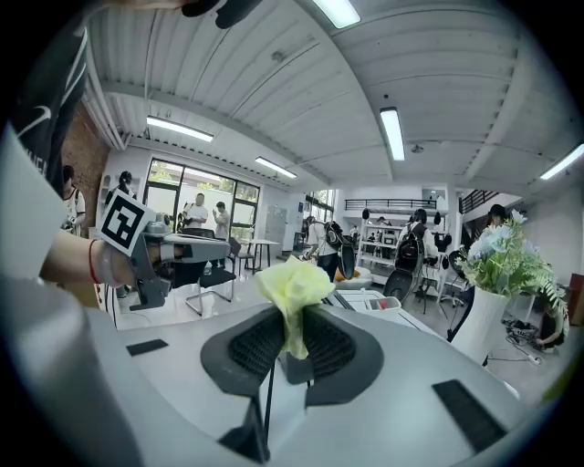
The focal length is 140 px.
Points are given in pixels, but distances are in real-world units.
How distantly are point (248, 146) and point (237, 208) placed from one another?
220.1cm

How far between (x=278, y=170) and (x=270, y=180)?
166.4 centimetres

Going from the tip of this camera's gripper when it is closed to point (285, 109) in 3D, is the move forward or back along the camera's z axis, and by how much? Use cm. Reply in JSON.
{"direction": "forward", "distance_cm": 156.1}

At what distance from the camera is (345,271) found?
62.13 inches

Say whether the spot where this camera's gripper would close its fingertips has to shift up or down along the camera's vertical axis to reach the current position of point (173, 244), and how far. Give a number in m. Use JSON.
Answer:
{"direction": "up", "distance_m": 0.038}

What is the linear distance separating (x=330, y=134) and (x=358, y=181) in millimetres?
1969

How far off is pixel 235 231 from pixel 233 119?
10.926 feet

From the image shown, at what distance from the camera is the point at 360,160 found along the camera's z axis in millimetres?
2727

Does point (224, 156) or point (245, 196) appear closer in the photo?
point (224, 156)

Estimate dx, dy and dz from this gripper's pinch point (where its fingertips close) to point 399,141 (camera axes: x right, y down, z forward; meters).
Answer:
(1.454, -1.340, 1.325)

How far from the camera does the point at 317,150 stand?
2.694 metres

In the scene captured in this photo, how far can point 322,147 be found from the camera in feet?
8.398

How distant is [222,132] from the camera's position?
216.3 cm

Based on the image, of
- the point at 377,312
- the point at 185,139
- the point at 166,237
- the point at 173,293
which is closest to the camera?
the point at 166,237

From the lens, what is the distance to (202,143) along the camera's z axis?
8.180 feet

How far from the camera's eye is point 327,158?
9.686ft

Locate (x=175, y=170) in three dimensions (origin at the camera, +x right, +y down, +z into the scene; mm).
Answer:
(-3170, -1702, 2780)

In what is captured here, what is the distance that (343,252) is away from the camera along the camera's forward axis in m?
1.614

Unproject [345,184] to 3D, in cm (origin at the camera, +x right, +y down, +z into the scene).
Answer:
(152.0, -150.0, 390.9)

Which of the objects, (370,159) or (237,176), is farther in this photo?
(237,176)

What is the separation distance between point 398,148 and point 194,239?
8.313 ft

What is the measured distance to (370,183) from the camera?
3.451m

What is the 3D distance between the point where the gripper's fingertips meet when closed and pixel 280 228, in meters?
4.894

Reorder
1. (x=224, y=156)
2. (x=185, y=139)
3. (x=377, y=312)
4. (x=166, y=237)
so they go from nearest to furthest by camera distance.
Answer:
(x=166, y=237) < (x=377, y=312) < (x=185, y=139) < (x=224, y=156)

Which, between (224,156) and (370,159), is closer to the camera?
(370,159)

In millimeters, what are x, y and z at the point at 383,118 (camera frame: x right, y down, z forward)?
(1026, -1348, 1147)

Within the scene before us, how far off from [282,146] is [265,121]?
2.568 feet
